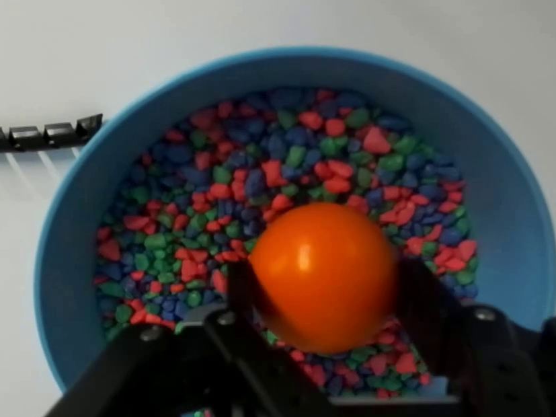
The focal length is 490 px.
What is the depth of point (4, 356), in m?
0.251
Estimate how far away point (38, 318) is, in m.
0.170
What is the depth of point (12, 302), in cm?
24.1
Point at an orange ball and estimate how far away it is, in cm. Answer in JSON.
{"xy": [323, 249], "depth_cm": 15.3}
